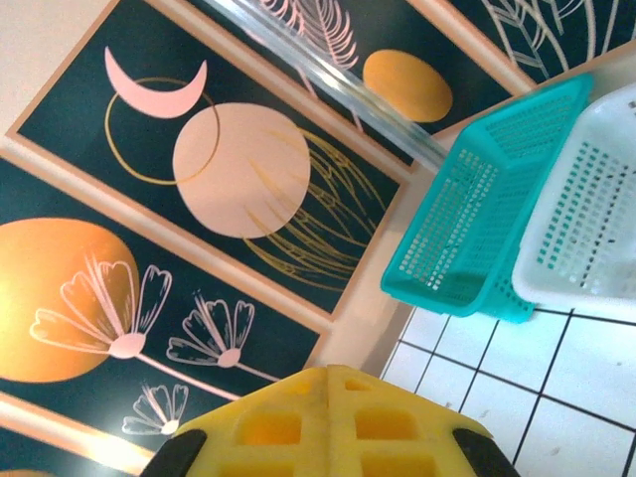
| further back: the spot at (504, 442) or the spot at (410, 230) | The spot at (410, 230) |
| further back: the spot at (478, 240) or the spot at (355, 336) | The spot at (355, 336) |
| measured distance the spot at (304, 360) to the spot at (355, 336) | 11.2 centimeters |
